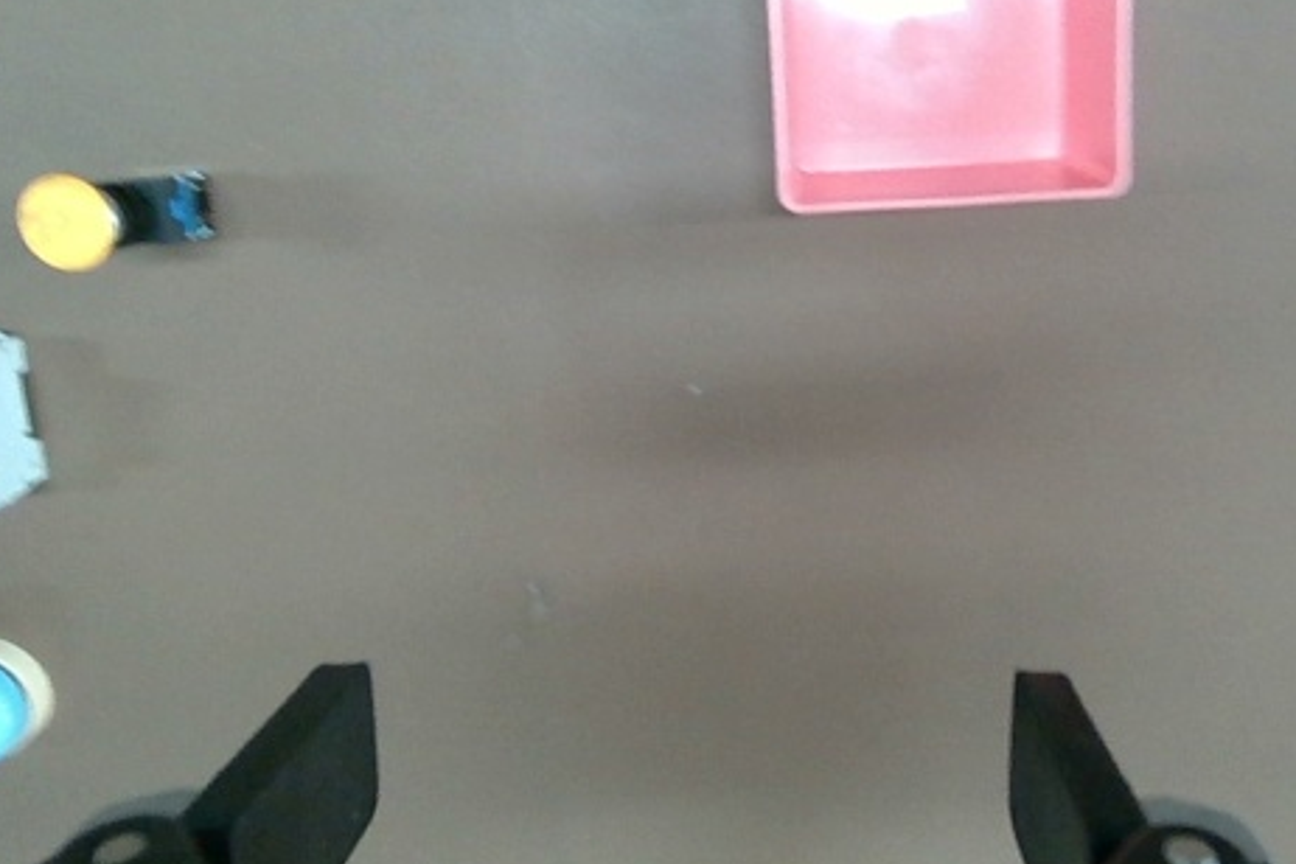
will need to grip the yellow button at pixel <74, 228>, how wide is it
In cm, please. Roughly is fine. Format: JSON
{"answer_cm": 4}
